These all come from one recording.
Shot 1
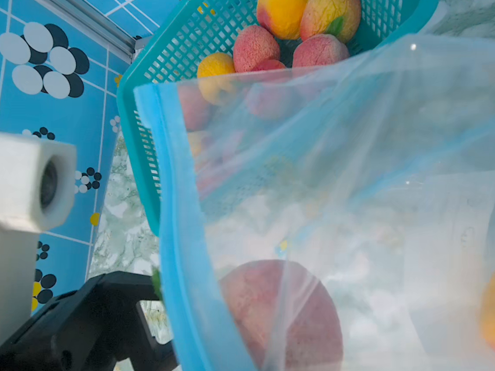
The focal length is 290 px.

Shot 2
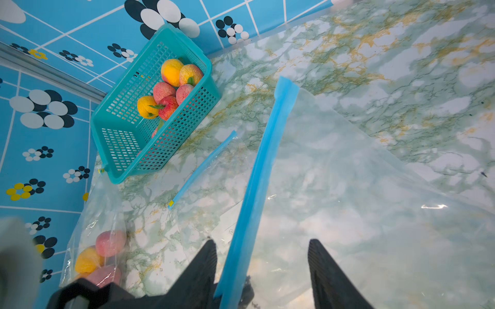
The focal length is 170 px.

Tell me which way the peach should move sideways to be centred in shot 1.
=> left
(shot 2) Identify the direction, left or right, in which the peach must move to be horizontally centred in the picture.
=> right
